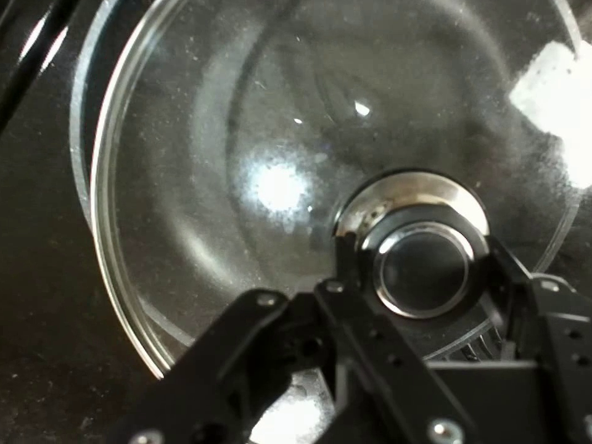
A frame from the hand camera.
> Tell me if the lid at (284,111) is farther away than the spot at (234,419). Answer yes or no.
Yes.
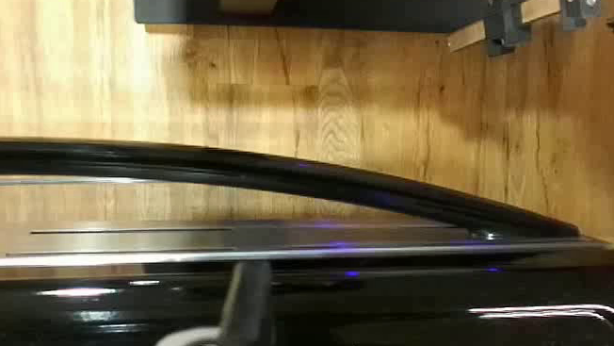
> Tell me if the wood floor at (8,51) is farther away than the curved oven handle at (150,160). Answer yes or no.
Yes.
